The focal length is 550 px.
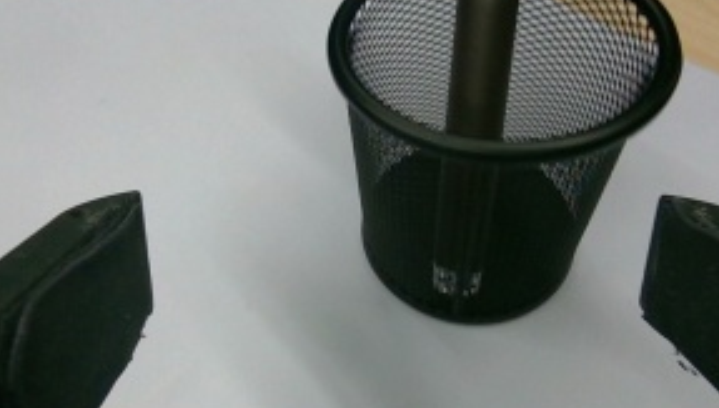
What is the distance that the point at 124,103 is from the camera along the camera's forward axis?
28.5cm

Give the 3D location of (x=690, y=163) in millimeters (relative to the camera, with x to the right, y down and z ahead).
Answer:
(141, -17, 233)

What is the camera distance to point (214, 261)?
0.734 feet

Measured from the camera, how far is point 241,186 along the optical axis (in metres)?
0.246

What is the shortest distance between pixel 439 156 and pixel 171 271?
0.142 m

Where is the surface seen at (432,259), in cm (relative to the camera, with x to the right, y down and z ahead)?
(2.3, 1.7, 17.4)

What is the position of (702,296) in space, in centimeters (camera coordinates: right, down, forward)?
(5.1, 1.4, 8.2)

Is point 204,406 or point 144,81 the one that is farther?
point 144,81

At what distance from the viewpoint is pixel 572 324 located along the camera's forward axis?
0.197 m

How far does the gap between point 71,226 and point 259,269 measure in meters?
0.147

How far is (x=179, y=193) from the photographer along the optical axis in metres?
0.246

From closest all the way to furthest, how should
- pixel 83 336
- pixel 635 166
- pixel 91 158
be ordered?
pixel 83 336 < pixel 635 166 < pixel 91 158

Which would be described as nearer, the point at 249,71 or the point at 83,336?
the point at 83,336

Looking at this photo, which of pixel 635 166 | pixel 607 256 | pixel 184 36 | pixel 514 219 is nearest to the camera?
pixel 514 219

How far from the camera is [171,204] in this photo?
0.799ft

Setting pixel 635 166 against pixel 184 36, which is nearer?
pixel 635 166

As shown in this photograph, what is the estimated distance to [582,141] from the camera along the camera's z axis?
0.392 feet

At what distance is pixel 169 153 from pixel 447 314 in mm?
153

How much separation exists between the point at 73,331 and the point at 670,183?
0.232 m

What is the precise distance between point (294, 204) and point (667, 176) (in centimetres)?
15.9

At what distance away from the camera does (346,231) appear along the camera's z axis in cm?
22.7

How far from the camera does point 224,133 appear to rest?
26.7cm

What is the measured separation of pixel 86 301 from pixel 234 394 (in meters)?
0.134
